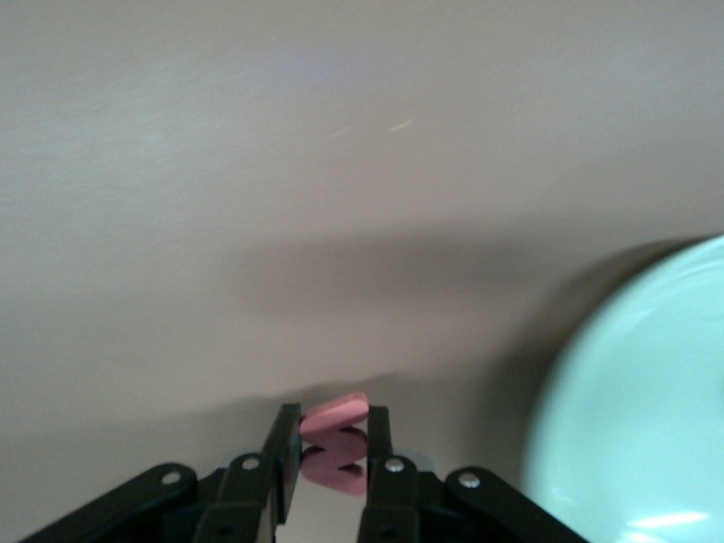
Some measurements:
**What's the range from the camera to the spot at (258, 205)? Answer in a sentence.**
In camera coordinates, the spot at (258, 205) has a depth of 17.2 cm.

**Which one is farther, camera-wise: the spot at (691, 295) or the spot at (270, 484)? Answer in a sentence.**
Seen from the camera, of the spot at (691, 295) and the spot at (270, 484) the further one is the spot at (691, 295).

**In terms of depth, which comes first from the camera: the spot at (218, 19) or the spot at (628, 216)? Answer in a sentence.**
Of the spot at (218, 19) and the spot at (628, 216), the camera is closer to the spot at (218, 19).

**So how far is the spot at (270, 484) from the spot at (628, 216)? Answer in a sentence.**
Measured point to point, the spot at (270, 484) and the spot at (628, 216) are 17.4 cm apart.

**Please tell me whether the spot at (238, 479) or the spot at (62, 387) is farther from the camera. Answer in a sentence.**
Seen from the camera, of the spot at (238, 479) and the spot at (62, 387) the further one is the spot at (62, 387).

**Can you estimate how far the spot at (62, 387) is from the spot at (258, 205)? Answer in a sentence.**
The spot at (258, 205) and the spot at (62, 387) are 10.9 cm apart.

